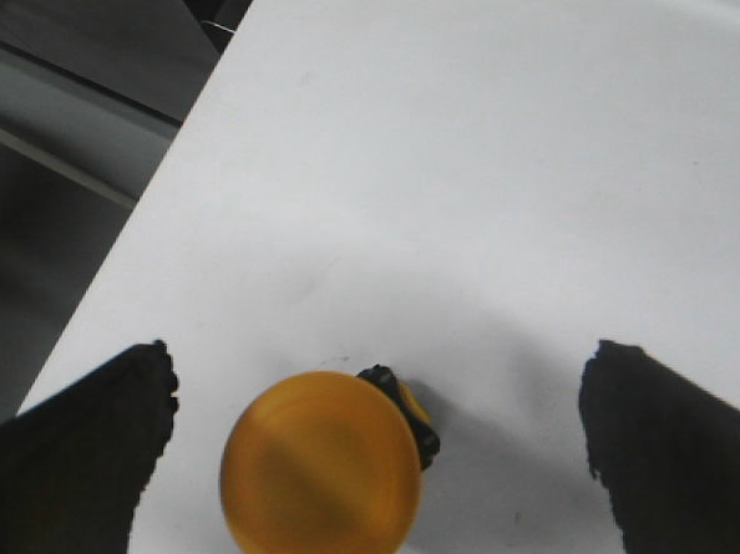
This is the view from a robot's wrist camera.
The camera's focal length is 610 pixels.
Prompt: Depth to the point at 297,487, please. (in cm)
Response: About 11.5 cm.

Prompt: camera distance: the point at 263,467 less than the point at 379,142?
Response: Yes.

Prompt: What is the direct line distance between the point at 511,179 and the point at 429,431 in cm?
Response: About 9.1 cm.

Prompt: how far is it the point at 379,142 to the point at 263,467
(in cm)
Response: About 12.4 cm.

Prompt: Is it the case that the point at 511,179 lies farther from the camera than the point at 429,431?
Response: Yes.

